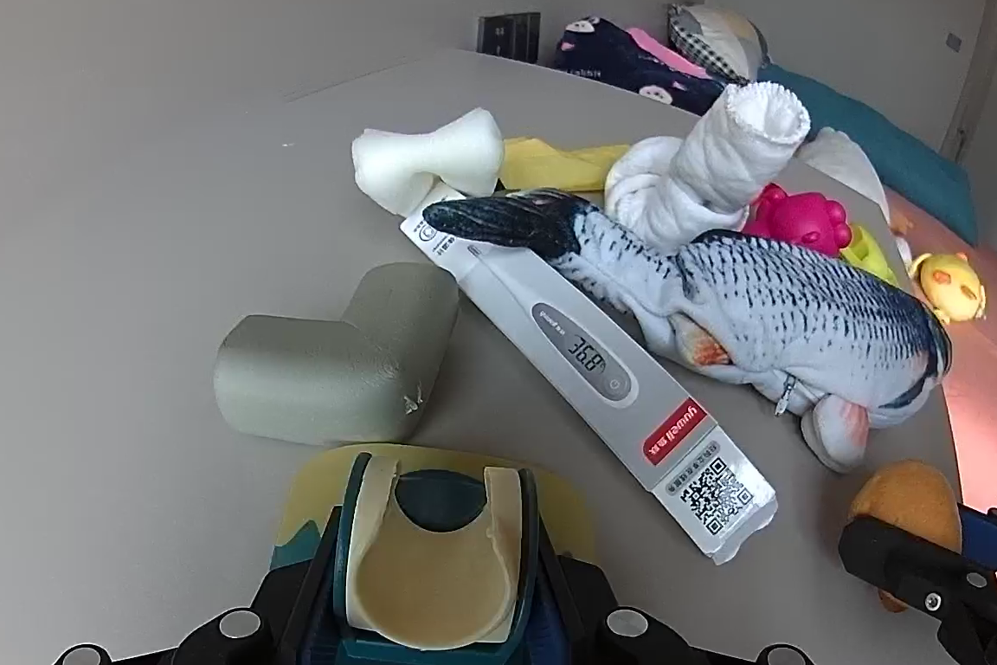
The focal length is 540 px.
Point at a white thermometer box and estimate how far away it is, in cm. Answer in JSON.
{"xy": [624, 393], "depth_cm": 14.3}
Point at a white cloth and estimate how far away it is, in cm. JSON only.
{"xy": [672, 190], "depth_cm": 20.0}
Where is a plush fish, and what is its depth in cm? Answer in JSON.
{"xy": [831, 342], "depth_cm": 14.6}
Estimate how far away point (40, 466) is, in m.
0.144
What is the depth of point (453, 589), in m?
0.088
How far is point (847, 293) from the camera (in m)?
0.154
